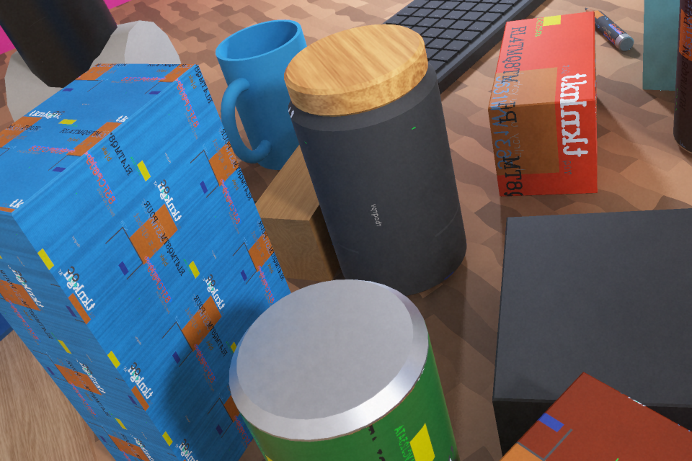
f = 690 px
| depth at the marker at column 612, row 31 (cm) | 56.9 |
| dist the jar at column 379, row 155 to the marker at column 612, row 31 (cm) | 33.4 |
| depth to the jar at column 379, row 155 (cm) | 33.7 |
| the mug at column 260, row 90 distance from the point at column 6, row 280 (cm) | 28.1 |
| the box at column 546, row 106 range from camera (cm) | 40.3 |
